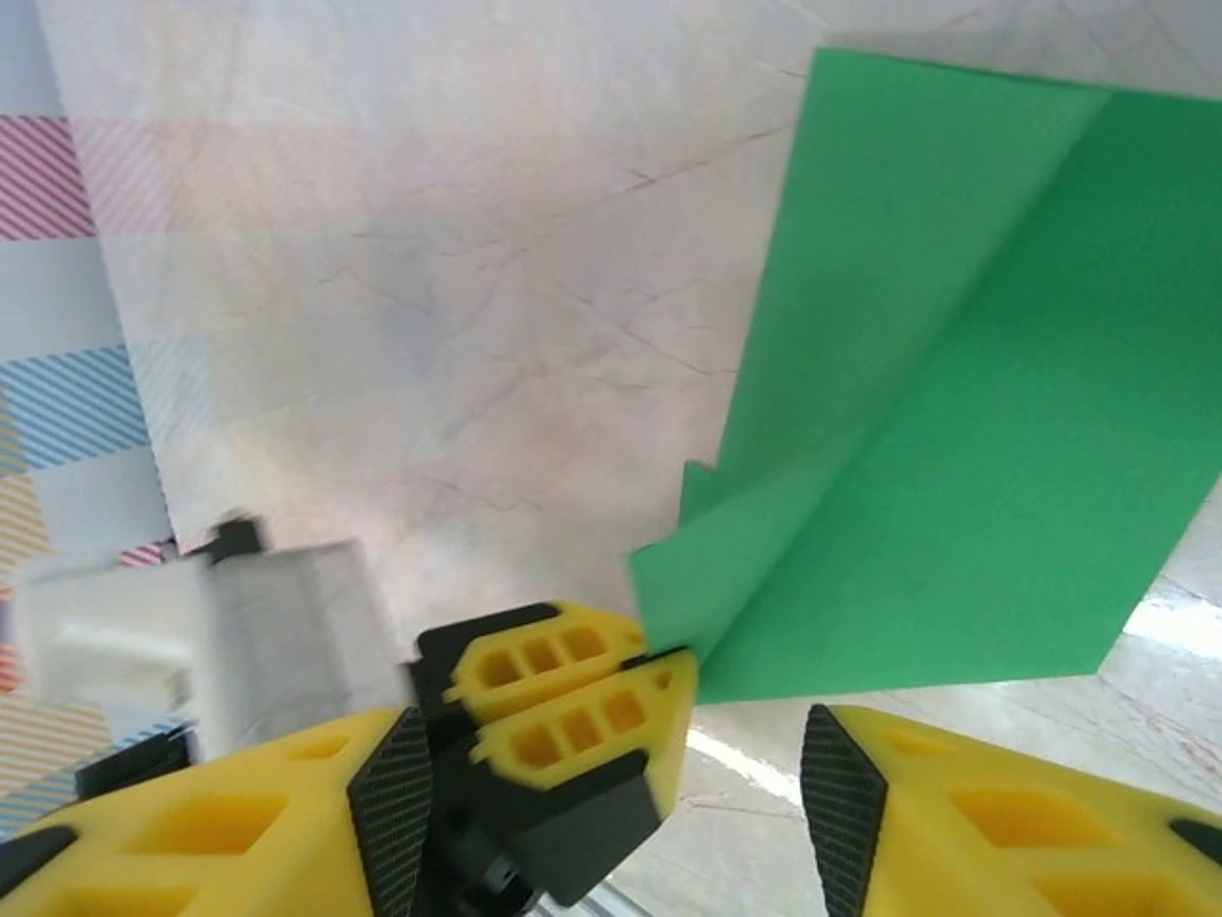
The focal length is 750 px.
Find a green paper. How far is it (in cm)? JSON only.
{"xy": [969, 457], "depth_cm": 15.1}
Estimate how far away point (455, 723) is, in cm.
17.1
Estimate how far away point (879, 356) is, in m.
0.16
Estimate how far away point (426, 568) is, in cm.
32.7
